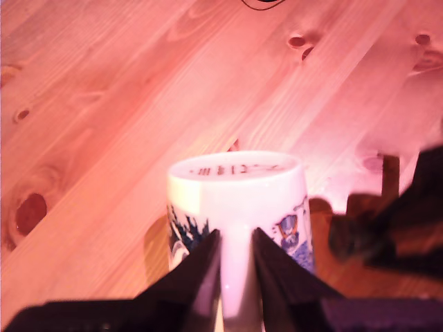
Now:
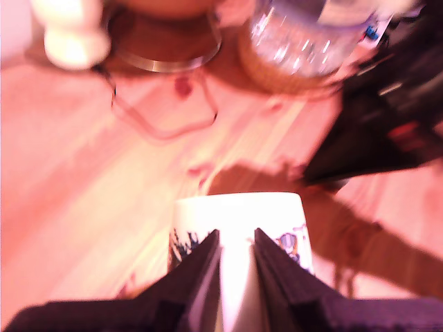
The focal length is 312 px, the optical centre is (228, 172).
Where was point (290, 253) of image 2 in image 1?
moved
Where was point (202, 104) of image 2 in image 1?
out of view
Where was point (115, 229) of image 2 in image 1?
[218, 98]
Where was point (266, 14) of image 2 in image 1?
out of view
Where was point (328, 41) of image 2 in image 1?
out of view
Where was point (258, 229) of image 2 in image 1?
moved
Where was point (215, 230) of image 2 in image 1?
moved
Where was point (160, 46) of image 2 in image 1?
out of view
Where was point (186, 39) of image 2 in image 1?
out of view
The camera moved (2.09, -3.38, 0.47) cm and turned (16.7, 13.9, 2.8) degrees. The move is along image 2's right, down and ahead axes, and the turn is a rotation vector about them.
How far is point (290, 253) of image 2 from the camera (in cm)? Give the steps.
Same point in image 1: it moved, so can't triangulate
Depth by eye ≈ 12.8 cm
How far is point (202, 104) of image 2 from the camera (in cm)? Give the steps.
Same point in image 1: out of view, so can't triangulate
Depth by eye ≈ 39.7 cm
